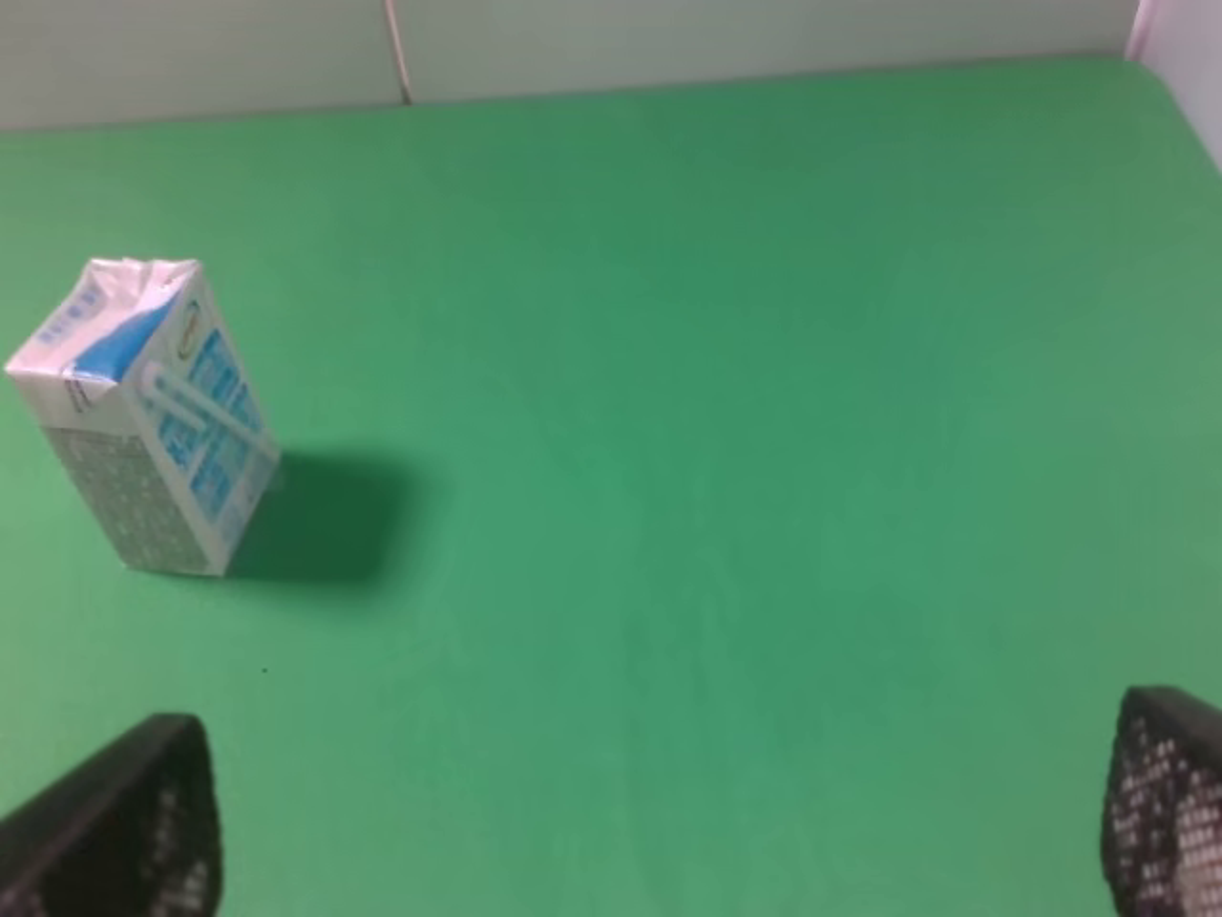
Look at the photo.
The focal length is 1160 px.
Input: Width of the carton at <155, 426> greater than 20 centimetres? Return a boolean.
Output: false
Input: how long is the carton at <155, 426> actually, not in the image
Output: 11.3 centimetres
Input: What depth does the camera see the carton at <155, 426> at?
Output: 39.1 centimetres
